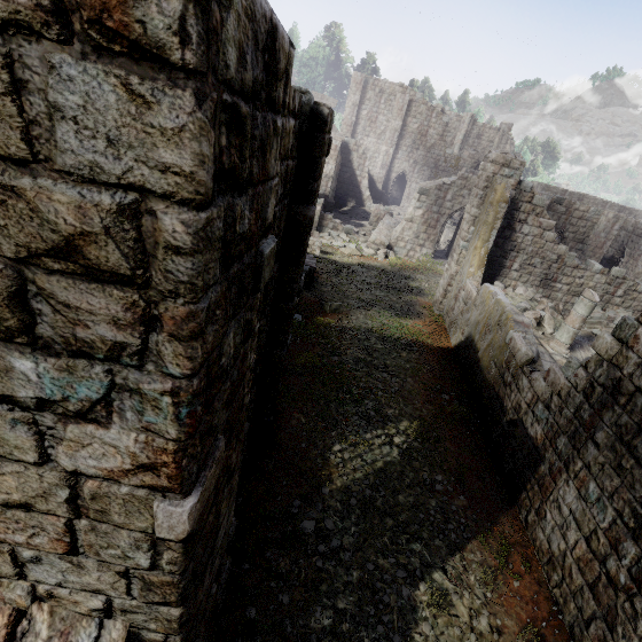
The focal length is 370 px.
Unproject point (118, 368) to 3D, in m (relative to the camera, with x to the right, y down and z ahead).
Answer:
(-0.77, 0.18, 1.43)

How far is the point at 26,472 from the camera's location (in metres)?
1.74

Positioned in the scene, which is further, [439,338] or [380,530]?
[439,338]

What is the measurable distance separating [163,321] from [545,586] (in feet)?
27.4

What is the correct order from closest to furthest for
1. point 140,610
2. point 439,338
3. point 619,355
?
point 140,610, point 619,355, point 439,338

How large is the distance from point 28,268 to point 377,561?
6.88 m

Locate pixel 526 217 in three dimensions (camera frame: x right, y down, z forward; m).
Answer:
(8.92, -4.49, 15.57)

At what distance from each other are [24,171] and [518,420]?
979cm

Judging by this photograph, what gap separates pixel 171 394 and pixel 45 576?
164cm

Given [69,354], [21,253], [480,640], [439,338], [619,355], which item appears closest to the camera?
[21,253]

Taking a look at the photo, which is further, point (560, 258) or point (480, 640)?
point (560, 258)

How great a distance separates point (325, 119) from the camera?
5.13m

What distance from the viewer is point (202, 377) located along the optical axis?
1549 mm

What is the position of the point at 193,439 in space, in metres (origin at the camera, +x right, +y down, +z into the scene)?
(-0.55, 0.51, 1.61)

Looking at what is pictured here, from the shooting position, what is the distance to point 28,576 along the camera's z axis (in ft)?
6.99

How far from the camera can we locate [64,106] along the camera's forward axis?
104cm

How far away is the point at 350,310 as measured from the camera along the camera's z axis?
1595 cm

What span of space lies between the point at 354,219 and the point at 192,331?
3238 cm

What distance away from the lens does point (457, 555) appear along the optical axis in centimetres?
663

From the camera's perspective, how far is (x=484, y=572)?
637cm

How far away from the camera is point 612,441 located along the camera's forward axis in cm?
584

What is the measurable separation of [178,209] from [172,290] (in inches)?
10.9
